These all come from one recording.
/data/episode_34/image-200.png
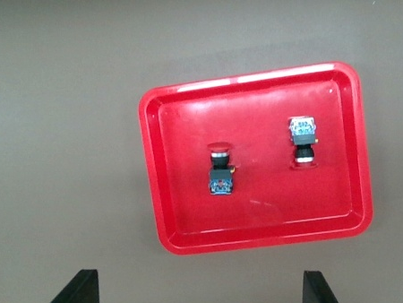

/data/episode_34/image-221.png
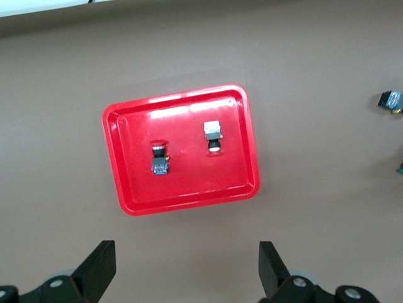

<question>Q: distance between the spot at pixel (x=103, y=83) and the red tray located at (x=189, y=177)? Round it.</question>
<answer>Around 12in.</answer>
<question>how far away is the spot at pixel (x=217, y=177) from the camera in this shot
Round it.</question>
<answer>Around 23in.</answer>
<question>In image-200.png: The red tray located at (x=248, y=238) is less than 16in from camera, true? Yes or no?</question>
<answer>No.</answer>
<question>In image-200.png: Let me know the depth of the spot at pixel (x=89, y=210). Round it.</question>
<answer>Around 23in.</answer>
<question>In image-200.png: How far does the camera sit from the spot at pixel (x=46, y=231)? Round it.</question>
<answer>Around 24in.</answer>
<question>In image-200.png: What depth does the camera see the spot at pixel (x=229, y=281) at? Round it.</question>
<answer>Around 23in.</answer>
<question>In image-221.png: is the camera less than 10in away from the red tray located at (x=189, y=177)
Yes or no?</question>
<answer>No.</answer>
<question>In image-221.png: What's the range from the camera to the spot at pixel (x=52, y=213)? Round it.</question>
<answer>Around 24in.</answer>
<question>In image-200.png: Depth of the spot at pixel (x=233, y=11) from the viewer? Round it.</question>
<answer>Around 21in.</answer>
